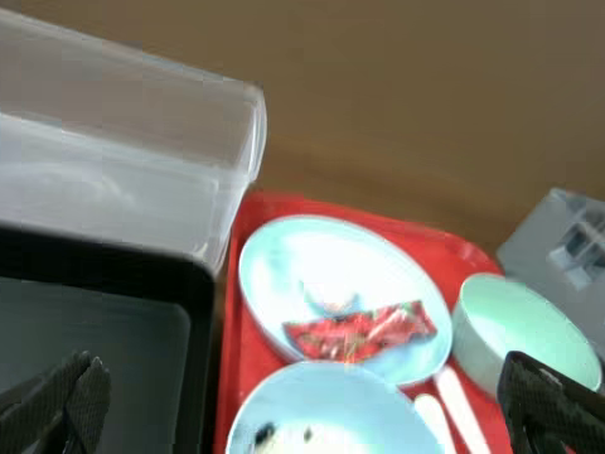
Please tell me the depth of the scrap bowl at (323, 410) as seen from the camera.

25.8 centimetres

Determine whether the surface at (431, 184) is positioned farther from the camera than the surface at (189, 22). Reply YES or NO.

YES

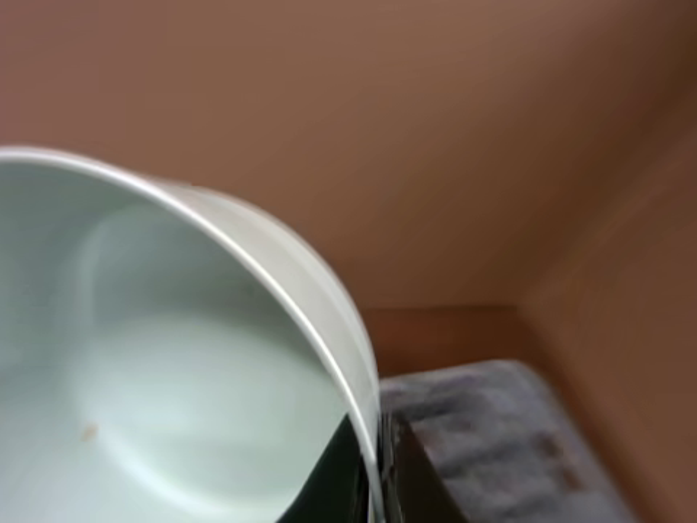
Please tell me the depth of the mint green bowl at (131, 362) as seen from the camera.

13.8 centimetres

Determine whether the surface at (458, 265) is positioned farther from the camera than the surface at (180, 249). Reply YES or NO.

YES

